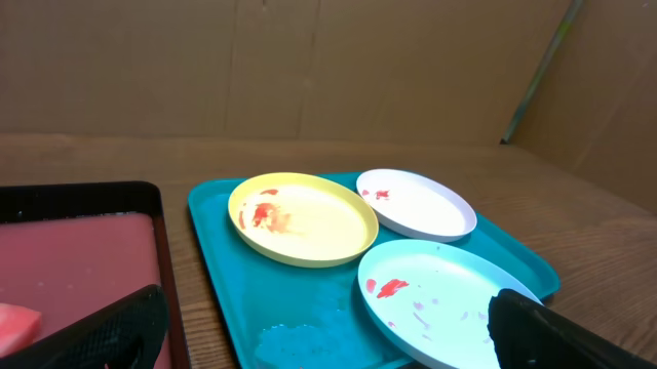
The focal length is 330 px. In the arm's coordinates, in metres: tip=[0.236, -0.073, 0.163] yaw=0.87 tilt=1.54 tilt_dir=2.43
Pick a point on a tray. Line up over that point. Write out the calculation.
Tray: pixel (300, 323)
Spot straight below the gripper: below the picture
Offset right in the picture ≈ 0.014 m
Offset up in the picture ≈ 0.132 m
Picture right, in the arm's axes = (cos(yaw), sin(yaw)) = (cos(0.87), sin(0.87)) = (0.645, 0.764)
Picture up, in the arm's axes = (-sin(yaw), cos(yaw)) = (-0.764, 0.645)
Move = offset right * picture right + offset up * picture up = 0.014 * (0.645, 0.764) + 0.132 * (-0.764, 0.645) = (-0.092, 0.096) m
Goal = tip + move = (0.236, -0.073) + (-0.092, 0.096) = (0.144, 0.023) m
Length of the move = sqrt((-0.092)^2 + 0.096^2) = 0.133 m
Already lined up (within 0.02 m)? 0.133 >= 0.02, so no
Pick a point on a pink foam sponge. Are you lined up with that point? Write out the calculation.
Pink foam sponge: pixel (18, 318)
Spot straight below the gripper: below the picture
Offset right in the picture ≈ -0.173 m
Offset up in the picture ≈ 0.081 m
Picture right, in the arm's axes = (cos(yaw), sin(yaw)) = (cos(0.87), sin(0.87)) = (0.645, 0.764)
Picture up, in the arm's axes = (-sin(yaw), cos(yaw)) = (-0.764, 0.645)
Move = offset right * picture right + offset up * picture up = -0.173 * (0.645, 0.764) + 0.081 * (-0.764, 0.645) = (-0.173, -0.080) m
Goal = tip + move = (0.236, -0.073) + (-0.173, -0.080) = (0.063, -0.153) m
Length of the move = sqrt((-0.173)^2 + (-0.080)^2) = 0.191 m
Lined up (within 0.02 m)? 0.191 >= 0.02, so no
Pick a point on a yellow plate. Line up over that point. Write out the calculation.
Yellow plate: pixel (306, 221)
Spot straight below the gripper: below the picture
Offset right in the picture ≈ 0.009 m
Offset up in the picture ≈ 0.281 m
Picture right, in the arm's axes = (cos(yaw), sin(yaw)) = (cos(0.87), sin(0.87)) = (0.645, 0.764)
Picture up, in the arm's axes = (-sin(yaw), cos(yaw)) = (-0.764, 0.645)
Move = offset right * picture right + offset up * picture up = 0.009 * (0.645, 0.764) + 0.281 * (-0.764, 0.645) = (-0.209, 0.188) m
Goal = tip + move = (0.236, -0.073) + (-0.209, 0.188) = (0.027, 0.115) m
Length of the move = sqrt((-0.209)^2 + 0.188^2) = 0.281 m
Already lined up (within 0.02 m)? 0.281 >= 0.02, so no
